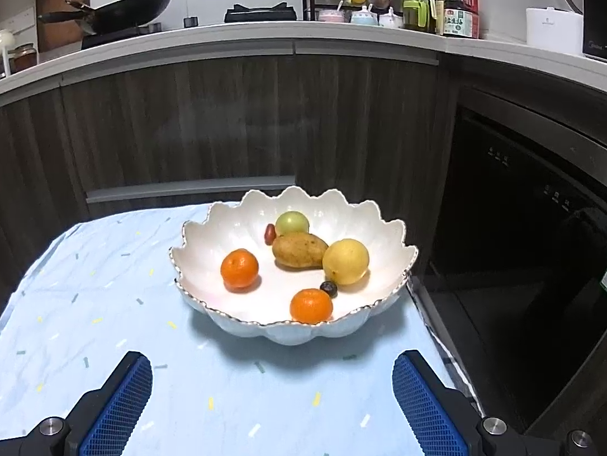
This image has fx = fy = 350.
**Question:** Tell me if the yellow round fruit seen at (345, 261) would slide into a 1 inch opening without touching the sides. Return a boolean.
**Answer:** false

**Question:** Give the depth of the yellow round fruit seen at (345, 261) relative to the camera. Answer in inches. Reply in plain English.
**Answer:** It's about 15.4 inches away.

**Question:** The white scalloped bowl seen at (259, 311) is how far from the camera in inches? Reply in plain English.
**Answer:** The depth is 15.3 inches.

